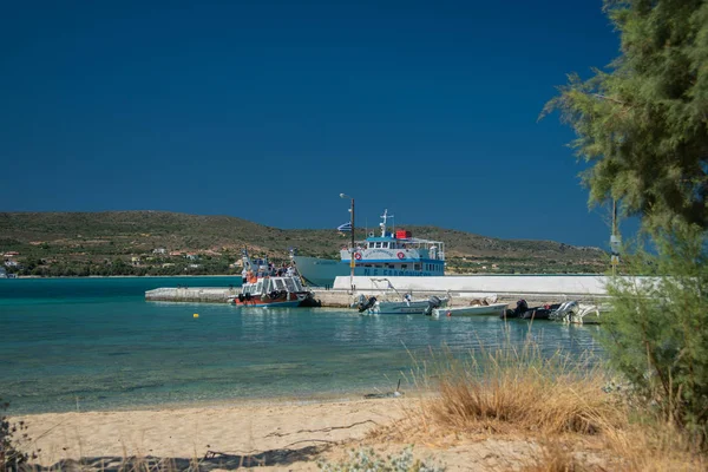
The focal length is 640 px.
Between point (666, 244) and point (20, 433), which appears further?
point (20, 433)

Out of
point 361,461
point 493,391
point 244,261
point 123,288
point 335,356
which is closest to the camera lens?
point 361,461

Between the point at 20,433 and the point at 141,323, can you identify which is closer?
the point at 20,433

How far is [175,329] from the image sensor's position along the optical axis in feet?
93.8

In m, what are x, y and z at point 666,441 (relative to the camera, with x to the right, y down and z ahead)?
(2.22, 1.46, 4.53)

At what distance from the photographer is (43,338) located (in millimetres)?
25062

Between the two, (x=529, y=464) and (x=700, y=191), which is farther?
(x=700, y=191)

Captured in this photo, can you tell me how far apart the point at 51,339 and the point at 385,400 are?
1909 centimetres

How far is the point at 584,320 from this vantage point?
1081 inches

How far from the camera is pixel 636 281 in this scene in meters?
5.55

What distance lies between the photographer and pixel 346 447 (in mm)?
6293

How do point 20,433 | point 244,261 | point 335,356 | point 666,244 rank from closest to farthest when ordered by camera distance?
point 666,244 → point 20,433 → point 335,356 → point 244,261

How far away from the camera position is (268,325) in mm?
30453

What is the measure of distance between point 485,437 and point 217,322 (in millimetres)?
27825

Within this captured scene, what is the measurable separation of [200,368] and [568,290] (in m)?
22.8

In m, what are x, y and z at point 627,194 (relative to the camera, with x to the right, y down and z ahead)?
(2.78, -0.43, 6.50)

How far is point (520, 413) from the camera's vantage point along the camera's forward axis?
623cm

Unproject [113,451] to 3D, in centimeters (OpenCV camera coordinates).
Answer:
(-285, 255, 756)

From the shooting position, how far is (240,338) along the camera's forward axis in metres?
24.7

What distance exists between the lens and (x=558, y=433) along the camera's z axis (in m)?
5.74

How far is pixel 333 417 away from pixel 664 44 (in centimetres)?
618

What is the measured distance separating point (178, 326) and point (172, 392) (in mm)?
18219

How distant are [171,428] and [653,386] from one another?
6314 millimetres
